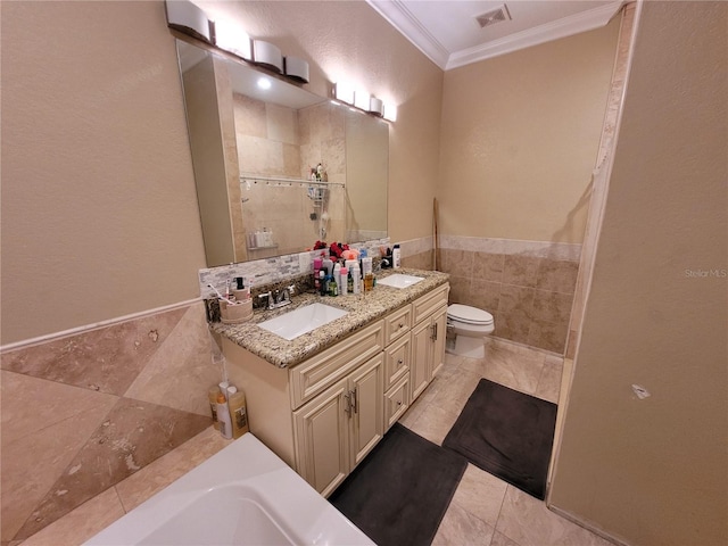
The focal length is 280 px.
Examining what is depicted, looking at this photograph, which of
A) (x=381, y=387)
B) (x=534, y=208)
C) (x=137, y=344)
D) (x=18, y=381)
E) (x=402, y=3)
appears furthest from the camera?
(x=534, y=208)

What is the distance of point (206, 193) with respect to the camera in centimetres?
116

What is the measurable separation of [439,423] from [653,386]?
1.11 metres

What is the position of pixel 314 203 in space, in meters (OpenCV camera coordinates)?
(-0.31, -0.43, 1.72)

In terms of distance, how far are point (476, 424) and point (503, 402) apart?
35cm

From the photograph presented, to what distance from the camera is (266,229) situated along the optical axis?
4.80 feet

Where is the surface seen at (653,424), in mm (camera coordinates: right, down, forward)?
(1027, 539, 986)

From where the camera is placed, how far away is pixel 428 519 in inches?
48.7

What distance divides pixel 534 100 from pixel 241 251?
251 centimetres

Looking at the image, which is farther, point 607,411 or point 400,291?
point 400,291

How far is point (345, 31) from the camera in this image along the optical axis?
163 cm

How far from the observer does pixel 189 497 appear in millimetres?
943

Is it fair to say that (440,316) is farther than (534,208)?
No

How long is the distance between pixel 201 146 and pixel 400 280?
139cm

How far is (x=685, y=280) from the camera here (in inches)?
33.9

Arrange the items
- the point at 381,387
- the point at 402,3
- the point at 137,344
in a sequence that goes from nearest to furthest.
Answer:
the point at 137,344 → the point at 381,387 → the point at 402,3

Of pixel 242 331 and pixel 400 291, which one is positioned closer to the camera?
pixel 242 331

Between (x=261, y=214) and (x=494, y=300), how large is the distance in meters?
2.26

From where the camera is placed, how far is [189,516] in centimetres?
92

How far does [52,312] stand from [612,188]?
1.81m

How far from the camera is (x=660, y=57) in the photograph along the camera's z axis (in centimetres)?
80

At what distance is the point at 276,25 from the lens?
4.27 feet

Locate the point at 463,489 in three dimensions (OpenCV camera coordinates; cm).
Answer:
(49, 107, 137)
